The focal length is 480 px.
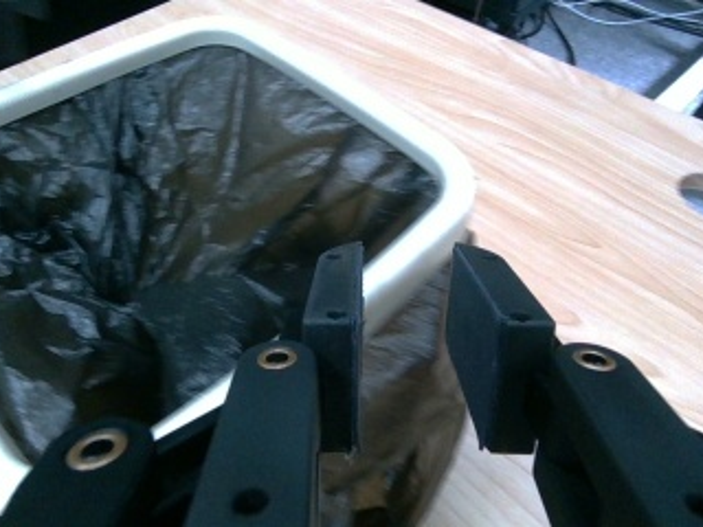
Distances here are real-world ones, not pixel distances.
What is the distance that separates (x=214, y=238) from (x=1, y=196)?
0.078 meters

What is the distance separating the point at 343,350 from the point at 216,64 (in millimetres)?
178

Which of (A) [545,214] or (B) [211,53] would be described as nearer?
(B) [211,53]

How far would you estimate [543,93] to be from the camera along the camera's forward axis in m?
0.422

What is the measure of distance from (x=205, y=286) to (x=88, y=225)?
50 mm

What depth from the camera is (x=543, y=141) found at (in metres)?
0.384

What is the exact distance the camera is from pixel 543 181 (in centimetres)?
35.7

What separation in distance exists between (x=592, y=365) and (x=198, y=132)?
174 mm

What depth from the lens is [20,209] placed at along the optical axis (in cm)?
17.3

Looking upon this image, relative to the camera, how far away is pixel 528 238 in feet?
1.064

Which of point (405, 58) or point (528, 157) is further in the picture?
point (405, 58)

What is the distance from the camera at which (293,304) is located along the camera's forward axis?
16.0 cm

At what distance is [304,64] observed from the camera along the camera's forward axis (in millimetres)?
196

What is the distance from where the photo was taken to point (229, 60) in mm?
209

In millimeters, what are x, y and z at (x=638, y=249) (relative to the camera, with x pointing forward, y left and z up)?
(318, -194, 10)

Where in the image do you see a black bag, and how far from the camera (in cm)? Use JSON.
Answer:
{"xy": [168, 187], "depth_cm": 18.6}

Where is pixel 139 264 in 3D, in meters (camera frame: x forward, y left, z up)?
(0.171, 0.076, 0.000)

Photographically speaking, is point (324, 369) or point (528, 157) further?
point (528, 157)
